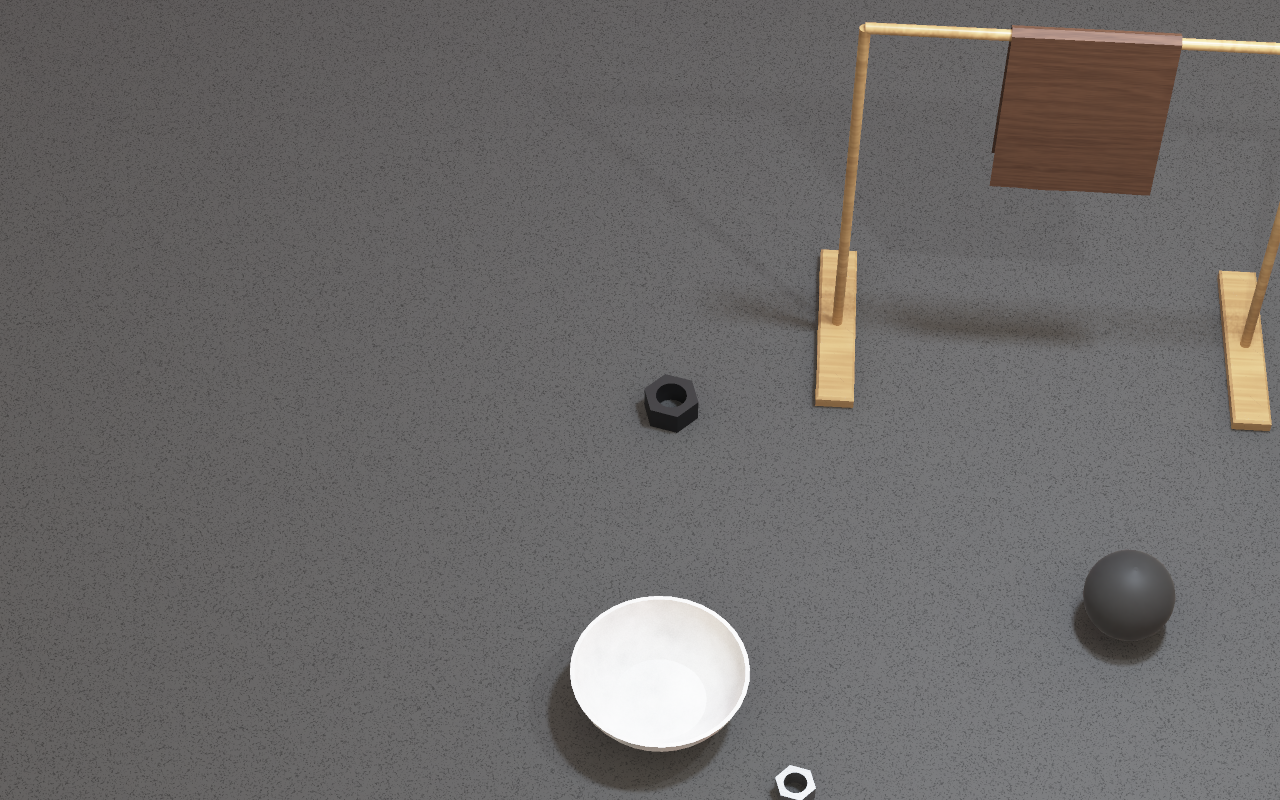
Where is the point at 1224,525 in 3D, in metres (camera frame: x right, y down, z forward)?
(0.446, 0.096, 2.015)

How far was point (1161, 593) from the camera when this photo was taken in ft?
6.251

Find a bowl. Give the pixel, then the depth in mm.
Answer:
(659, 673), 1923 mm

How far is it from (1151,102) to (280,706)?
30.16 inches

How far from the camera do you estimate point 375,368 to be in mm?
2109

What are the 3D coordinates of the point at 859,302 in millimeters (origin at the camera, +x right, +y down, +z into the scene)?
(179, -80, 2156)

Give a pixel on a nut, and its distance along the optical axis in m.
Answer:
(671, 392), 2.083 m

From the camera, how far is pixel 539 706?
6.266ft

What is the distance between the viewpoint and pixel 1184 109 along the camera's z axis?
2298 millimetres

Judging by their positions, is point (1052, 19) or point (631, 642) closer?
point (631, 642)

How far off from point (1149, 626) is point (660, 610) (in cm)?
35.4

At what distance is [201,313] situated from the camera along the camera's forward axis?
2.145 metres

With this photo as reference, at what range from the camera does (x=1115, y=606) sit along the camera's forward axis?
1904 millimetres

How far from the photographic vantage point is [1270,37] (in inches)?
92.73

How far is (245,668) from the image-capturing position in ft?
6.330

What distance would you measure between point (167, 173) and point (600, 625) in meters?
0.615

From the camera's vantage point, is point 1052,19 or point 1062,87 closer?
point 1062,87

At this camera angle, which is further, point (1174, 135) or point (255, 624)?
point (1174, 135)

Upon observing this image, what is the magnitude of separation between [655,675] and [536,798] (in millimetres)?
131
